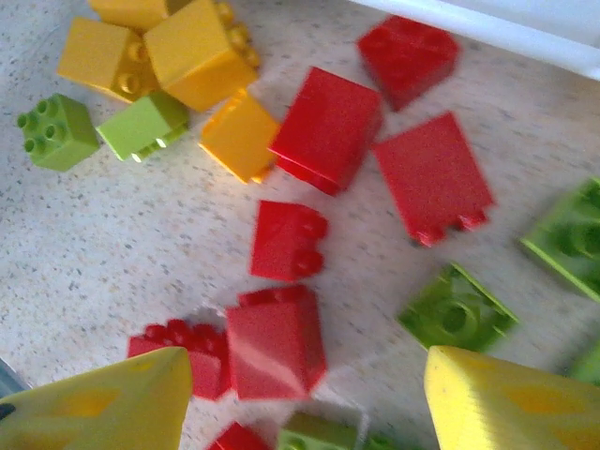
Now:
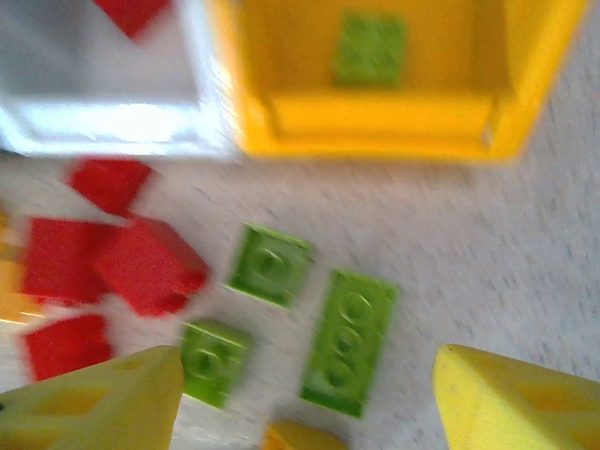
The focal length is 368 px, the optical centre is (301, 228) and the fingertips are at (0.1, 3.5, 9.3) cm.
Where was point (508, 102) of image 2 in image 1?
out of view
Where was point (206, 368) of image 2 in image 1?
[458, 327]
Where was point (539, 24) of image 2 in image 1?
out of view
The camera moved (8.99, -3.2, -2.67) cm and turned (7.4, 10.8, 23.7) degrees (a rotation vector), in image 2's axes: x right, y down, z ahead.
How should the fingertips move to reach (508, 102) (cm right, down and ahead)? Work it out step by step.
Same point in image 1: out of view, so can't triangulate
Estimated depth ≈ 13.7 cm
Right of the camera = (x − centre x) × depth ÷ focal length = (508 − 301) × 13.7 ÷ 368 = 7.7 cm
Down from the camera = (y − centre y) × depth ÷ focal length = (102 − 228) × 13.7 ÷ 368 = -4.7 cm
Offset = (right, down, depth) − fingertips = (7.7, -4.7, 13.7) − (0.1, 3.5, 9.3) = (7.6, -8.2, 4.4) cm
Between the fingers? no
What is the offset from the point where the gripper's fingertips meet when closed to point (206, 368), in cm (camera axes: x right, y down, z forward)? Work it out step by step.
Same point in image 1: (458, 327)
Lens distortion: small
Corrected for the turn = (458, 327) rotated by (-7.4, -10.8, -23.7) degrees = (421, 314)
Shift in x = 421 − 206 = 215 px
Pixels from centre = 421 − 301 = 120 px
Depth = (focal length × move right − pixels from centre × move ahead) ÷ shift = (368 × 8.99 − 120 × (-2.67)) ÷ 215 = (3308.32 − (-320.4)) ÷ 215 = 3628.72 ÷ 215 = 16.9 cm
Right of the camera = (x − centre x) × depth ÷ focal length = (206 − 301) × 16.9 ÷ 368 = -4.4 cm
Down from the camera = (y − centre y) × depth ÷ focal length = (368 − 228) × 16.9 ÷ 368 = 6.4 cm
Offset = (right, down, depth) − fingertips = (-4.4, 6.4, 16.9) − (0.1, 3.5, 9.3) = (-4.5, 2.9, 7.6) cm
Between the fingers? no
